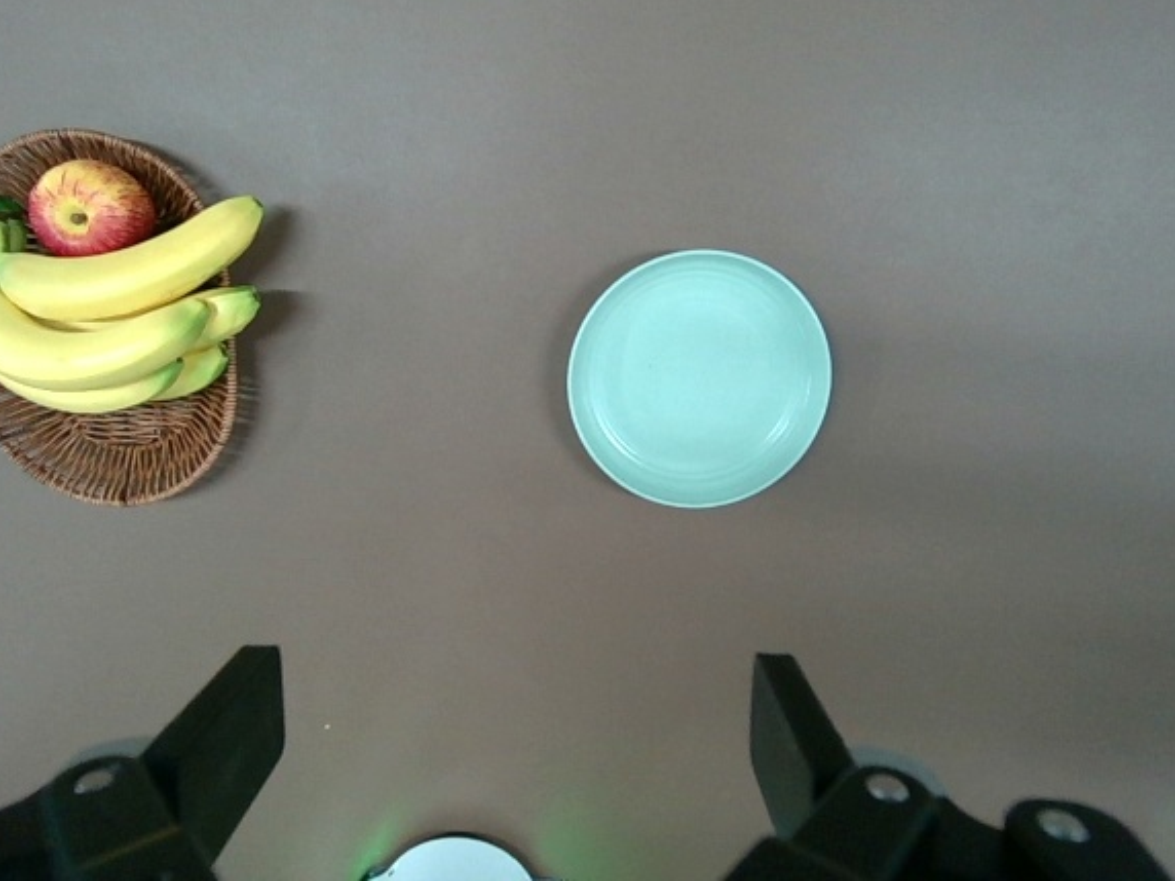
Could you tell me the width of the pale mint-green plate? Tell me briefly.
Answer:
Best guess: 19.8 centimeters.
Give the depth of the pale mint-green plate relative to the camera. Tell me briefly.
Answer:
Somewhere near 61.6 centimeters.
